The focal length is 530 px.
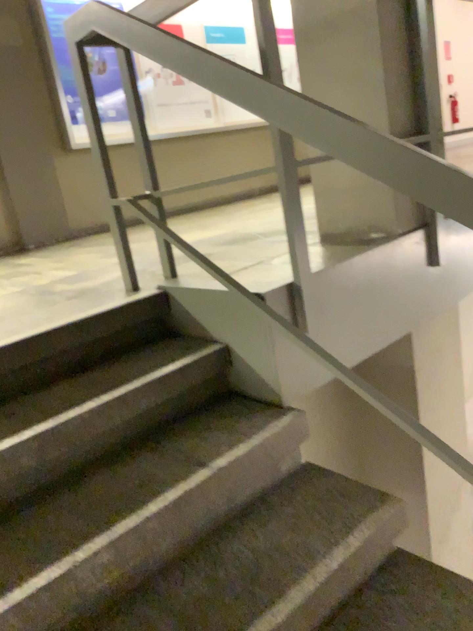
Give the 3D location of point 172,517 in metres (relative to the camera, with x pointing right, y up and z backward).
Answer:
(-0.14, -0.47, -1.19)

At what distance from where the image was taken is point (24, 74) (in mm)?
4344

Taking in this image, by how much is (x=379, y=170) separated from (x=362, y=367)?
117 centimetres

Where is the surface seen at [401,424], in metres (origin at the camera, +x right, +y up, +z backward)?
(0.38, -0.26, -1.20)

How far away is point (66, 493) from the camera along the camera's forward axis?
126 centimetres

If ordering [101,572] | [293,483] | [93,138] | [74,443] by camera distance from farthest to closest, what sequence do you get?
[93,138] > [293,483] > [74,443] > [101,572]

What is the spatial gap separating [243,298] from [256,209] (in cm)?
229

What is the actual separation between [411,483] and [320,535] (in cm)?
115

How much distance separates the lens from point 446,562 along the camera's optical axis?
236 cm

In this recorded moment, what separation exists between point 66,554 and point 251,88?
1.07 metres

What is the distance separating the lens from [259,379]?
5.25ft

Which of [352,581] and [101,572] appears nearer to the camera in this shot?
[101,572]

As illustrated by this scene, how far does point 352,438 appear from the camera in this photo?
2297 millimetres

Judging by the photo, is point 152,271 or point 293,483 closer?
point 293,483

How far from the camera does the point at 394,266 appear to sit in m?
1.86

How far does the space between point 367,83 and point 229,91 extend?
2.60ft

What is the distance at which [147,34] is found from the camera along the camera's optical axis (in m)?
1.45

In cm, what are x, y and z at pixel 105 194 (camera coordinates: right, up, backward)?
(-44, 39, -181)

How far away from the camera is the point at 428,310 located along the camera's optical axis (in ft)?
6.55

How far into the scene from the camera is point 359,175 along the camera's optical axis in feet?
6.44

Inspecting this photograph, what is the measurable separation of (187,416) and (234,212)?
2.34 metres

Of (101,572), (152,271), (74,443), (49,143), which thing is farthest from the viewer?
(49,143)

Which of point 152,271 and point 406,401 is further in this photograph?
point 152,271
